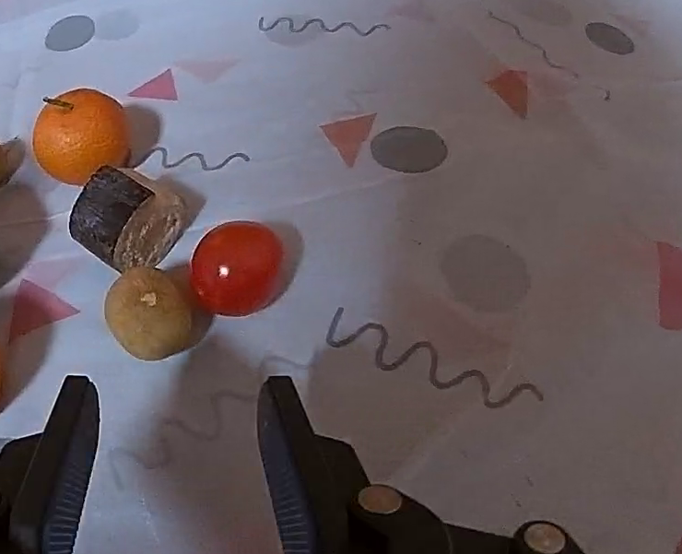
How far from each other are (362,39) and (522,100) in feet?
0.282

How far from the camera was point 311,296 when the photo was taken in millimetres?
181

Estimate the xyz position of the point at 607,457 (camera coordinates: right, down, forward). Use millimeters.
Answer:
(82, 52, 148)

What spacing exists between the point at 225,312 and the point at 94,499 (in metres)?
0.067

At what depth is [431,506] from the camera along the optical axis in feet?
0.462

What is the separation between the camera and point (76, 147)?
18.9 cm

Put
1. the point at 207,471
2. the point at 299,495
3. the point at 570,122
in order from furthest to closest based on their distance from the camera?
the point at 570,122
the point at 207,471
the point at 299,495

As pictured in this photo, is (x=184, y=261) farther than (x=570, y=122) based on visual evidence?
No

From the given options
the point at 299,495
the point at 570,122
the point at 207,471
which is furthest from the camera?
the point at 570,122

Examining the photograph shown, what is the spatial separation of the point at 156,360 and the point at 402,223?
0.315 feet

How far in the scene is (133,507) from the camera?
13.6 centimetres

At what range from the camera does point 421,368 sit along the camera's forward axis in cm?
16.7

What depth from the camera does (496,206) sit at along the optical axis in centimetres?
20.4

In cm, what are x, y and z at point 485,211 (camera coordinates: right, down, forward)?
(5.4, -2.3, 20.3)

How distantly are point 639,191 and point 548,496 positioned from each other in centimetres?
13.1

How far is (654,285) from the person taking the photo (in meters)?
0.184

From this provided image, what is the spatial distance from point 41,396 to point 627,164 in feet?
0.790

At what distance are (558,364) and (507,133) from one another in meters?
0.106

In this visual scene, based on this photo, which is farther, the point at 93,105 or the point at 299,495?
the point at 93,105

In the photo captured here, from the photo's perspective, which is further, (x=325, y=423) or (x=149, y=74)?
(x=149, y=74)

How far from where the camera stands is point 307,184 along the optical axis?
0.688 feet

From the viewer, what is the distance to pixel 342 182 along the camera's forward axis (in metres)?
0.210

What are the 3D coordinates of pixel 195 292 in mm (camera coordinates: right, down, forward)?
(-43, 5, 165)
